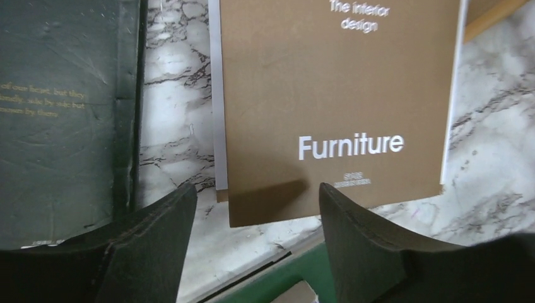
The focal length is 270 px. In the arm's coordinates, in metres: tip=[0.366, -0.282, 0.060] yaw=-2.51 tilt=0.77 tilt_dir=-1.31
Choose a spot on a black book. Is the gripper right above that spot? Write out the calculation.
Black book: at (73, 41)
Where the gripper would land: (256, 189)
Error right in the image ~ -0.085 m
Error up in the image ~ 0.076 m
Image right, in the arm's axes = (cos(yaw), sin(yaw)) = (cos(-2.51), sin(-2.51)) = (-0.807, -0.590)
Image up, in the arm's axes = (-sin(yaw), cos(yaw)) = (0.590, -0.807)
Move = error right * image right + error up * image up = -0.085 * (-0.807, -0.590) + 0.076 * (0.590, -0.807) = (0.113, -0.011) m
Goal = tip + move = (0.366, -0.282) + (0.113, -0.011) = (0.479, -0.293) m
Length of the move = sqrt(0.113**2 + (-0.011)**2) = 0.114 m
Lined up (within 0.02 m)? 0.114 >= 0.02, so no
